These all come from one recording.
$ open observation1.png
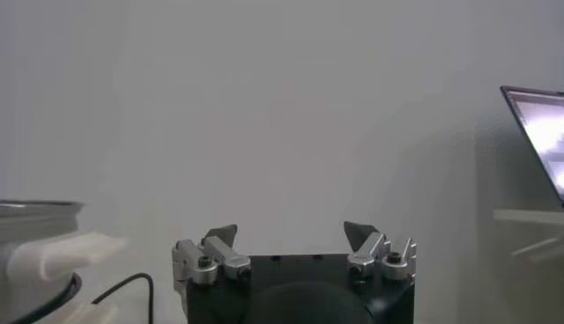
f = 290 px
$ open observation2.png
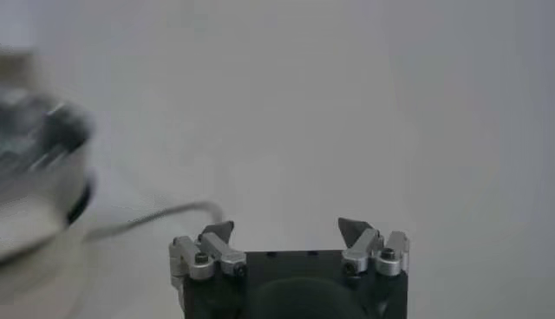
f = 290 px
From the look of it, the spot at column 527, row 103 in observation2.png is 32.4 centimeters from the camera.
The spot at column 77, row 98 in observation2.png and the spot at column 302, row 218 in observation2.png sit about 45.8 centimeters from each other.
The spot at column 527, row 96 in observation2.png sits 32.3 centimeters from the camera.
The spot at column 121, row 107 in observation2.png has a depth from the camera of 49.8 centimeters.
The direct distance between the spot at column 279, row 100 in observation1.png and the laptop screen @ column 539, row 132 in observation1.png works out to 49.3 centimeters.
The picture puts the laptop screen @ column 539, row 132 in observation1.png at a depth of 54.2 centimeters.
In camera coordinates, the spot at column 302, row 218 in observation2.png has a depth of 41.9 centimeters.
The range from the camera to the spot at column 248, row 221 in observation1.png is 54.9 centimeters.
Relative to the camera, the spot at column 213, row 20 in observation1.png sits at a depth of 56.4 centimeters.
